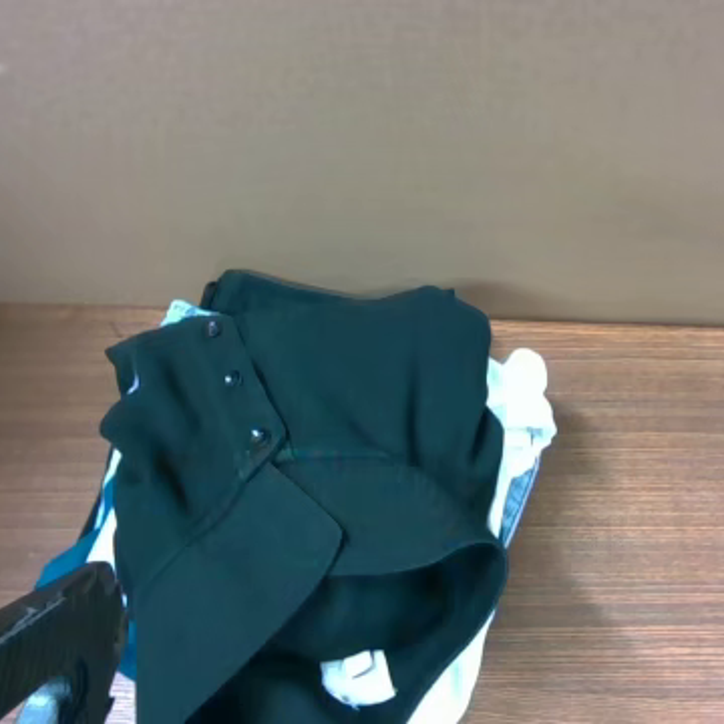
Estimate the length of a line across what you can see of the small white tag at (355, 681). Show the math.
Physical size ≈ 2.9 cm
Endpoints: (327, 689), (389, 672)
Size in pixels = √((389 − 327)² + (689 − 672)²) = 64 px
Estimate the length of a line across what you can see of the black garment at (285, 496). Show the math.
Physical size ≈ 18.2 cm
Endpoints: (116, 500), (490, 493)
Size in pixels = √((490 − 116)² + (500 − 493)²) = 374 px
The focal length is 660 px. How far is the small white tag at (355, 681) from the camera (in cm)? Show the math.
Depth = focal length × physical size ÷ size in pixels = 660 × 2.9 ÷ 64 = 29.9 cm
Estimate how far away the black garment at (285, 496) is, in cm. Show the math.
Depth = focal length × physical size ÷ size in pixels = 660 × 18.2 ÷ 374 = 32.1 cm
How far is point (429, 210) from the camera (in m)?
0.44
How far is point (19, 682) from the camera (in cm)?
7.3
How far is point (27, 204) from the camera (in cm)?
47.1
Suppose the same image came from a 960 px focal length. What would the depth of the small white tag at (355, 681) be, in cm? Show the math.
Depth = focal length × physical size ÷ size in pixels = 960 × 2.9 ÷ 64 = 43.5 cm
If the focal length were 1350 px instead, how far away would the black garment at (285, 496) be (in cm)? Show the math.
Depth = focal length × physical size ÷ size in pixels = 1350 × 18.2 ÷ 374 = 65.7 cm
